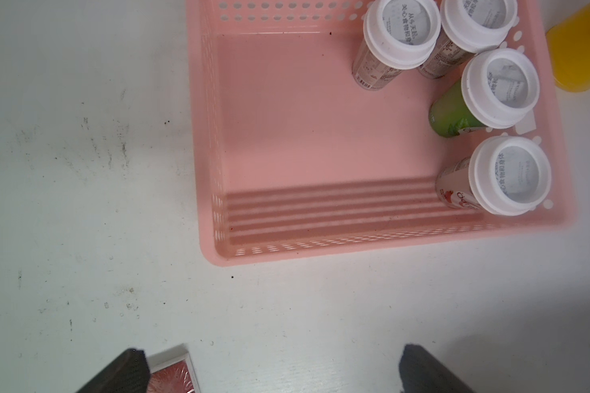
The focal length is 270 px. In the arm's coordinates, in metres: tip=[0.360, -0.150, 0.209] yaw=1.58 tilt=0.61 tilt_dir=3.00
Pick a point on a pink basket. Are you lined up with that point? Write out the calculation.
Pink basket: pixel (321, 157)
Where the gripper would land if it went straight down: (256, 281)
Error right in the picture: about 0.073 m
Error up in the picture: about 0.130 m
Picture right, in the arm's axes = (cos(yaw), sin(yaw)) = (cos(1.58), sin(1.58)) = (-0.009, 1.000)
Picture up, in the arm's axes = (-sin(yaw), cos(yaw)) = (-1.000, -0.009)
Move = error right * picture right + error up * picture up = 0.073 * (-0.009, 1.000) + 0.130 * (-1.000, -0.009) = (-0.131, 0.072) m
Goal = tip + move = (0.360, -0.150) + (-0.131, 0.072) = (0.229, -0.078) m
Distance to move = sqrt((-0.131)^2 + 0.072^2) = 0.149 m
Lined up (within 0.02 m)? 0.149 >= 0.02, so no
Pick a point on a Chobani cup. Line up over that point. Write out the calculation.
Chobani cup: pixel (401, 23)
Where the gripper would land if it went straight down: (256, 281)
Error right in the picture: about 0.135 m
Error up in the picture: about 0.237 m
Picture right, in the arm's axes = (cos(yaw), sin(yaw)) = (cos(1.58), sin(1.58)) = (-0.009, 1.000)
Picture up, in the arm's axes = (-sin(yaw), cos(yaw)) = (-1.000, -0.009)
Move = error right * picture right + error up * picture up = 0.135 * (-0.009, 1.000) + 0.237 * (-1.000, -0.009) = (-0.238, 0.133) m
Goal = tip + move = (0.360, -0.150) + (-0.238, 0.133) = (0.122, -0.017) m
Distance to move = sqrt((-0.238)^2 + 0.133^2) = 0.273 m
Lined up already (within 0.02 m)? 0.273 >= 0.02, so no
